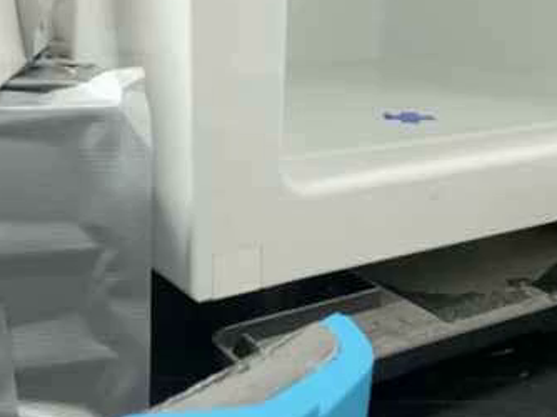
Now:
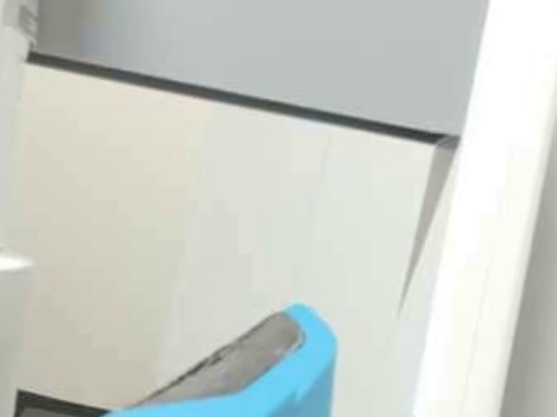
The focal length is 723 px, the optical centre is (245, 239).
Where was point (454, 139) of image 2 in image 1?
out of view
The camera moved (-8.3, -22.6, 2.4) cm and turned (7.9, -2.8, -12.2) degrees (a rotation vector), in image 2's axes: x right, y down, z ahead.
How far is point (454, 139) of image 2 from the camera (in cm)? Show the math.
In image 1: out of view, so can't triangulate
Depth ≈ 18.4 cm
